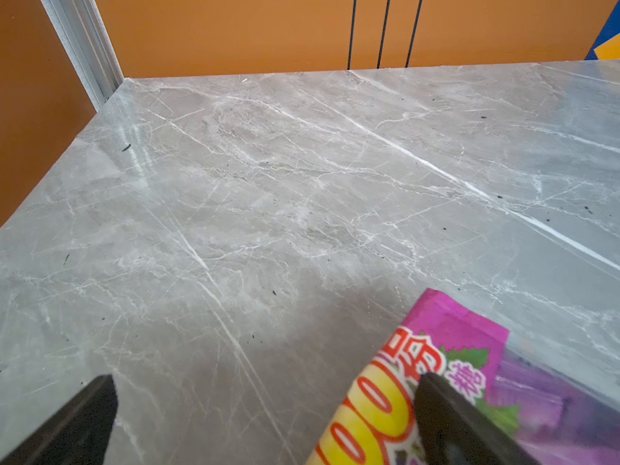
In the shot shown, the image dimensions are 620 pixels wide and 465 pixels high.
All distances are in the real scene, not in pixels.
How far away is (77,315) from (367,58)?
0.408 m

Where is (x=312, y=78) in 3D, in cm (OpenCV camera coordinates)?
(0.1, -18.1, 38.6)

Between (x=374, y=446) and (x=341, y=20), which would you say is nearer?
(x=374, y=446)

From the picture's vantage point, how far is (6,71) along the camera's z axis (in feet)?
0.890

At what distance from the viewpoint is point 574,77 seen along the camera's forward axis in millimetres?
372

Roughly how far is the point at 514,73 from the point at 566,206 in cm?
20.4

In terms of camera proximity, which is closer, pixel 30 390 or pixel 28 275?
pixel 30 390

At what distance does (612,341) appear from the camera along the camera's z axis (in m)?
0.192

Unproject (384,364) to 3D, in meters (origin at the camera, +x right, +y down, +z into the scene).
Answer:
(0.024, 0.042, 0.114)

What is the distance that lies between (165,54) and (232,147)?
21.5 centimetres

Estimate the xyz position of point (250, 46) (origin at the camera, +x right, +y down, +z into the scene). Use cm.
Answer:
(-7.8, -22.7, 39.0)

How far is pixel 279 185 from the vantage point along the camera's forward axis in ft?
0.866

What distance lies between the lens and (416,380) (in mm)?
111

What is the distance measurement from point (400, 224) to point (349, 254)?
4.7 centimetres

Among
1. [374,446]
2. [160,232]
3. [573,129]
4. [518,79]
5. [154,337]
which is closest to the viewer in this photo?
[374,446]

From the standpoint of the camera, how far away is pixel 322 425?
160 mm

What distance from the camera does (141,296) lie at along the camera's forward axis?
0.646 feet

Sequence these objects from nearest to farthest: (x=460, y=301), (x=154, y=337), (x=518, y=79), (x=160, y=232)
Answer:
(x=154, y=337), (x=460, y=301), (x=160, y=232), (x=518, y=79)

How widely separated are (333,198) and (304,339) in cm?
11.1

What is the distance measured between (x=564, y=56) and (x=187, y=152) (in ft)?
1.503

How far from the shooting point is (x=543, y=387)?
113 mm

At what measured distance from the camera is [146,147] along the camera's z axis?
29.9 cm

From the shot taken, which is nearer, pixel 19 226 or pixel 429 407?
pixel 429 407
